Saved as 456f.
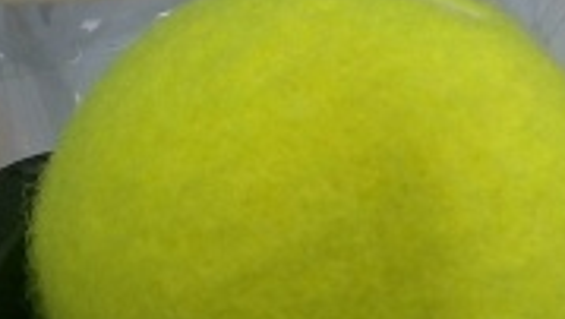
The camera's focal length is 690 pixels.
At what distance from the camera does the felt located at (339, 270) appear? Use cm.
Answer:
6.2
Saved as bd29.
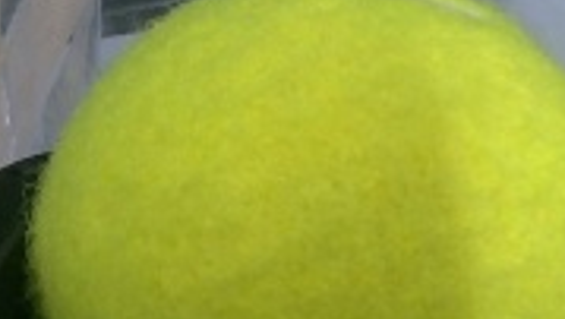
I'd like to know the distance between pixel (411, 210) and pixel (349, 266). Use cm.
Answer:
0.8
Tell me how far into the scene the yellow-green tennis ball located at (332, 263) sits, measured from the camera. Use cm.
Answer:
6.1
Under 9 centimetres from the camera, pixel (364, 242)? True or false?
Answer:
True.
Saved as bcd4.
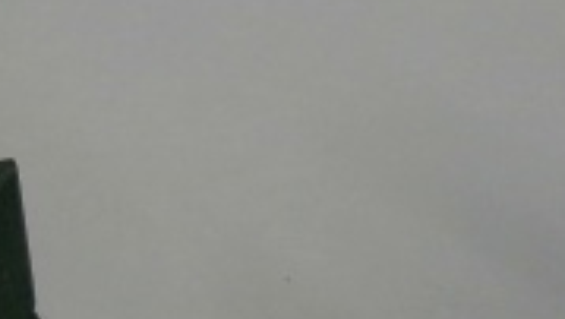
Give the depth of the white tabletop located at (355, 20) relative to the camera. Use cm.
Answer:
24.9
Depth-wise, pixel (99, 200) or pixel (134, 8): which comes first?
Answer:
pixel (99, 200)
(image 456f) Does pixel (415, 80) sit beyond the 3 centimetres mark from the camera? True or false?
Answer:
True.
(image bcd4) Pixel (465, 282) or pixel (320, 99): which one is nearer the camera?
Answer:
pixel (465, 282)
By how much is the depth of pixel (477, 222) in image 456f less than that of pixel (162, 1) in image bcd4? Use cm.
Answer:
21.7
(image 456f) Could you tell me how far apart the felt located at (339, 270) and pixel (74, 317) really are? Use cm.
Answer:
2.9
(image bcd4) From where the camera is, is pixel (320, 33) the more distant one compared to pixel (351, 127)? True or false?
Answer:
True.
